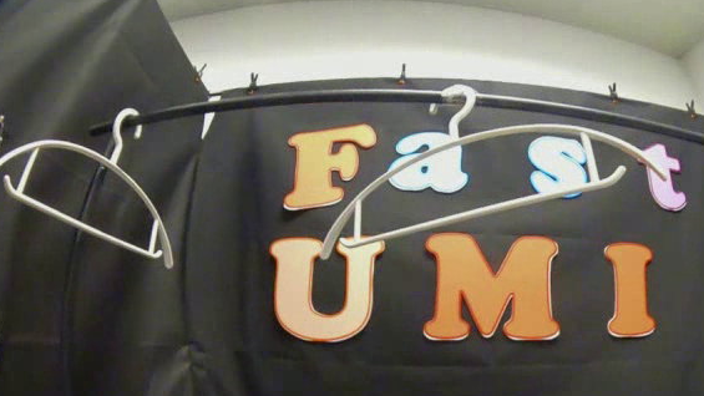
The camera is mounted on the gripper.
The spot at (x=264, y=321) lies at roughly 44 in from the camera.
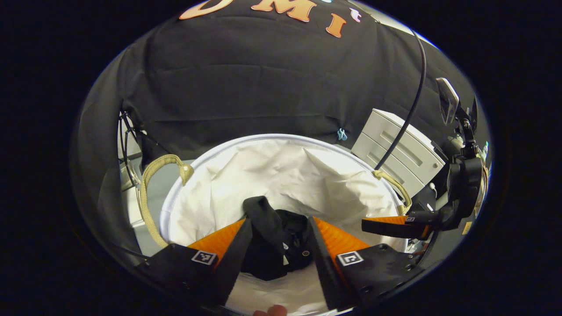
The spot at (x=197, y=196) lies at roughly 7 in from the camera.
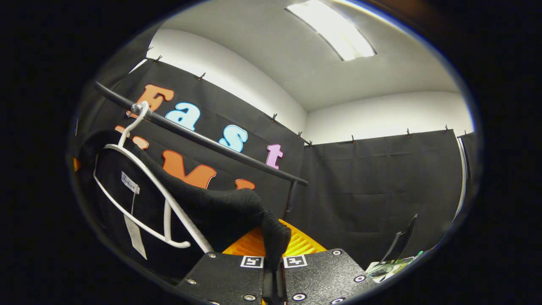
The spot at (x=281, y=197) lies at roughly 52 in from the camera.
